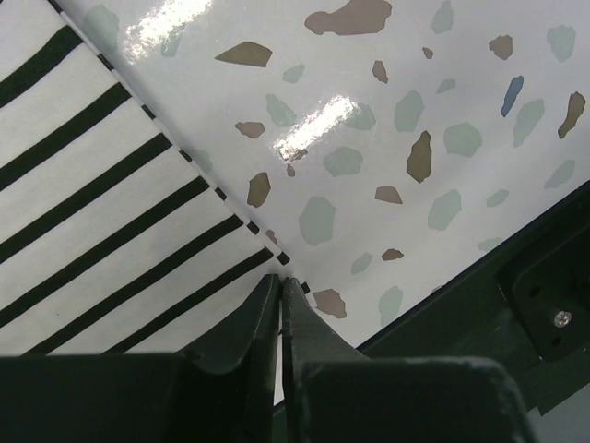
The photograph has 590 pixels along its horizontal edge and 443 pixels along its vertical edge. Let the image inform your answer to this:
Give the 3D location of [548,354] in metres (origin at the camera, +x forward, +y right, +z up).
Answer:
(0.191, 0.133, -0.070)

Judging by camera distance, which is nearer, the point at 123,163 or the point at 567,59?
the point at 123,163

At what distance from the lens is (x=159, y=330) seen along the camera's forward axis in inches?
5.86

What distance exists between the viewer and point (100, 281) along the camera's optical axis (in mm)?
137

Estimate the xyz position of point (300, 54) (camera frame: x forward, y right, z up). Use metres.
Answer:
(0.125, 0.000, 0.059)

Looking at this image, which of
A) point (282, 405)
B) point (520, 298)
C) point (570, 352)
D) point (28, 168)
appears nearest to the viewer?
point (282, 405)

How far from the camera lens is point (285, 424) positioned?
0.06 m

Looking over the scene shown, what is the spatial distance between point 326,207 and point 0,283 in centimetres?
12.4

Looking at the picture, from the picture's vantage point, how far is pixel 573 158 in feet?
0.54

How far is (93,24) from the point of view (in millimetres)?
109

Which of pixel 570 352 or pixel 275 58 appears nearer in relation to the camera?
pixel 275 58

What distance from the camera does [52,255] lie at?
129 millimetres

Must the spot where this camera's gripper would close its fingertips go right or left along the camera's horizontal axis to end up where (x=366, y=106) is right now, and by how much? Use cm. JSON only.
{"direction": "right", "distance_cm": 3.3}

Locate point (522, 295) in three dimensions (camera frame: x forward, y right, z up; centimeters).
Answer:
(17.3, 10.7, -3.5)

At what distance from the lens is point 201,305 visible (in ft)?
0.49

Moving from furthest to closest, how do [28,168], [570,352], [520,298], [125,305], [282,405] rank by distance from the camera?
1. [570,352]
2. [520,298]
3. [125,305]
4. [28,168]
5. [282,405]

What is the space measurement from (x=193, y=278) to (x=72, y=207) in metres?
0.05

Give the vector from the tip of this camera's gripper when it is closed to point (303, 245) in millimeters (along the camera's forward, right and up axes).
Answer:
(2, 9, 15)

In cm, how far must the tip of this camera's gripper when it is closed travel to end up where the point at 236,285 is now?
1.9

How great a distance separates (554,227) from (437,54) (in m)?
0.11

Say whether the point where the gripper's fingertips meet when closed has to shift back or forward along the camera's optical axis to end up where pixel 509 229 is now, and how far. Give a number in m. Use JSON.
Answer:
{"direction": "forward", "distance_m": 0.023}

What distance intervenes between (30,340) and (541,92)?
0.23 meters

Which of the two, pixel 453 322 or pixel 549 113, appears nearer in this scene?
pixel 549 113

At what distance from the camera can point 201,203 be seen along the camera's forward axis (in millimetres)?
135

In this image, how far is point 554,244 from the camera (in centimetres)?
16.9

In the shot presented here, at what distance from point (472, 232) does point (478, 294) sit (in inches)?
1.37

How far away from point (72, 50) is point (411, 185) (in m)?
0.13
